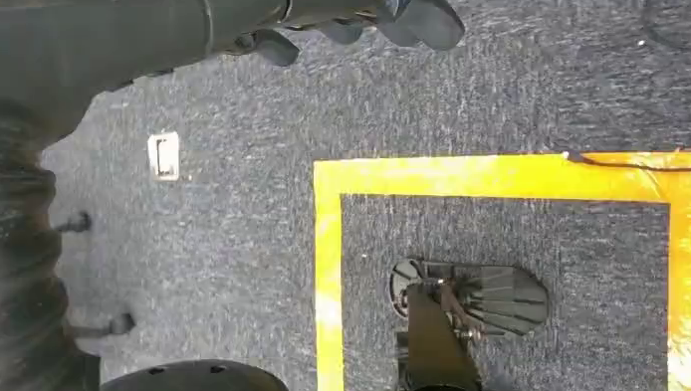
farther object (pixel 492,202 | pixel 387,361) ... Pixel 387,361.
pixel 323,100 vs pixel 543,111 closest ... Pixel 543,111.
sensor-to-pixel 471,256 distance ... 63.3 cm.
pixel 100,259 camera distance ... 123.1 cm.
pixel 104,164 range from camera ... 119.0 cm.
